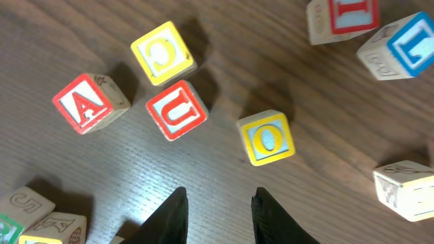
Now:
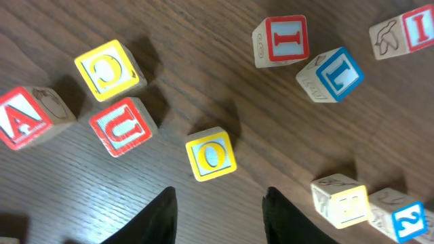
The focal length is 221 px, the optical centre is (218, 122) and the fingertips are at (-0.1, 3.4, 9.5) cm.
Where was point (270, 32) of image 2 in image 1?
[333, 2]
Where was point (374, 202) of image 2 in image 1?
out of view
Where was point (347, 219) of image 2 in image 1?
[422, 212]
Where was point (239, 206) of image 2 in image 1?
[293, 193]
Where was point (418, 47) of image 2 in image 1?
out of view
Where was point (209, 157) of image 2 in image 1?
[265, 140]
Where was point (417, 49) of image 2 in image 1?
out of view
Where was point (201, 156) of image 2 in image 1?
[257, 139]
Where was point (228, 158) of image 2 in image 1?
[285, 142]
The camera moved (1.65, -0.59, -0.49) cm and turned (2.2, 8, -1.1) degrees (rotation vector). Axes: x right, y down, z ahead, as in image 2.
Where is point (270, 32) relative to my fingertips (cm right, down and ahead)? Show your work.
In image 1: (333, 2)
Lens distortion: small
Without the rotation = (333, 2) rotated by (-2.2, -8, 1.1) degrees = (296, 21)
Shift in x = 296 - 270 = 26 px
Pixels from centre = 296 - 218 = 78 px
Depth = (focal length × move right - pixels from centre × move ahead) / shift = (221 × 1.65 - 78 × (-0.49)) / 26 = (364.65 - (-38.22)) / 26 = 402.87 / 26 = 15.5 cm
Right of the camera = (x - centre x) × depth / focal length = (270 - 218) × 15.5 / 221 = 3.6 cm
Down from the camera = (y - centre y) × depth / focal length = (32 - 122) × 15.5 / 221 = -6.3 cm
Offset = (right, down, depth) - fingertips = (3.6, -6.3, 15.5) - (-0.1, 3.4, 9.5) = (3.7, -9.7, 6.0) cm
Would the fingertips close on that exact spot? no
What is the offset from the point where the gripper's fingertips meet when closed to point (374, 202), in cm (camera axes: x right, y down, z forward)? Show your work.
In image 1: out of view, so can't triangulate
Depth by eye ≈ 19.5 cm
Right of the camera ≈ 14.0 cm
Down from the camera ≈ 7.2 cm
Offset = (right, down, depth) - fingertips = (14.0, 7.2, 19.5) - (-0.1, 3.4, 9.5) = (14.1, 3.8, 10.0) cm
Would the fingertips close on that exact spot? no
